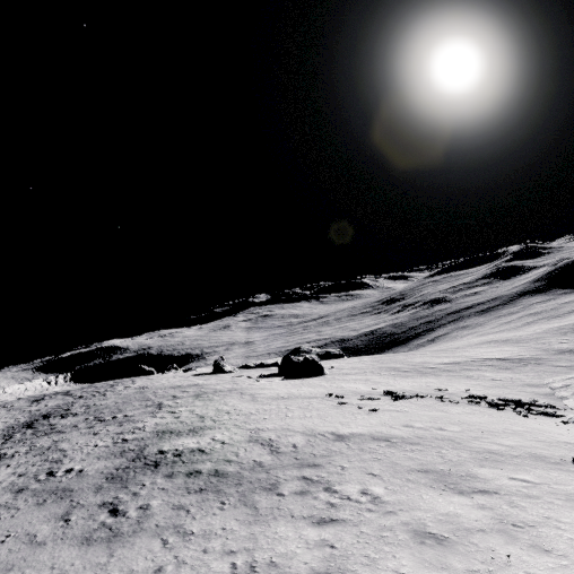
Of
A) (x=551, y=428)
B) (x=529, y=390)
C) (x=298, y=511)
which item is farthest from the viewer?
(x=529, y=390)

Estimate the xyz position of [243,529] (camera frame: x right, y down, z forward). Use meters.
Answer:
(-1.13, 6.62, 10.12)

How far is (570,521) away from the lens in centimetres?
782

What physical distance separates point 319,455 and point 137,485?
7.37 m

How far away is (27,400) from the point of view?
5590 centimetres

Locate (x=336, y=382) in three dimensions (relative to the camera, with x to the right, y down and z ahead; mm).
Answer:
(5164, 9841, 36831)

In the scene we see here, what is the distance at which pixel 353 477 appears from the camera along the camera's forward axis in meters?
12.2

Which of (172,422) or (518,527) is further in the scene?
(172,422)

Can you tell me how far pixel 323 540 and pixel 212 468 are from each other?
7633 millimetres

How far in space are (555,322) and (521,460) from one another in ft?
254

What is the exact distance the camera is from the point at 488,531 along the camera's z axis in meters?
7.97

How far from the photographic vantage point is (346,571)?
24.6 ft

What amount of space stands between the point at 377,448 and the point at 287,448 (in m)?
3.99

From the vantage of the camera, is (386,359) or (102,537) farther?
(386,359)

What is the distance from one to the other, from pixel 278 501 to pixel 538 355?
47333 millimetres

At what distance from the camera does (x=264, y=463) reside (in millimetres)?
14689

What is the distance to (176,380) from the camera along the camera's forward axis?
45749 mm

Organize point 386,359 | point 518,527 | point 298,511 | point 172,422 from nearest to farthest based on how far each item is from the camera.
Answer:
point 518,527
point 298,511
point 172,422
point 386,359

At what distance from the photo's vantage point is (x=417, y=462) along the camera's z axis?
1276cm

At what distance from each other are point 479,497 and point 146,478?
503 inches

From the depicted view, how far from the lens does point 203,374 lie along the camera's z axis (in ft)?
171

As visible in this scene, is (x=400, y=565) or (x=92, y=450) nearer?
(x=400, y=565)

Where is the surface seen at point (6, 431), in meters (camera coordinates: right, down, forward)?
(-26.32, 13.70, 36.47)
